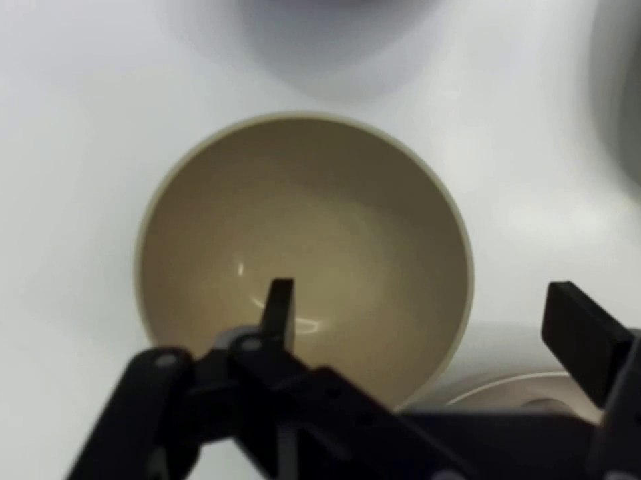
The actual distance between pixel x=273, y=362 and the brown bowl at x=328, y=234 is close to 17.4cm.
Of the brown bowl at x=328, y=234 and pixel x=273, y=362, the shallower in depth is pixel x=273, y=362.
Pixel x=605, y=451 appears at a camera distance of 7.3cm.
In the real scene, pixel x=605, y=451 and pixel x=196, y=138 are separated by 25.3cm, point to point.
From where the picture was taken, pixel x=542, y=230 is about 28.3cm away.
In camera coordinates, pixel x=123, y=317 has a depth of 30.4cm.
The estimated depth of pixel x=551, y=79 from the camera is 26.5cm.
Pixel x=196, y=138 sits 28.1cm from the camera.
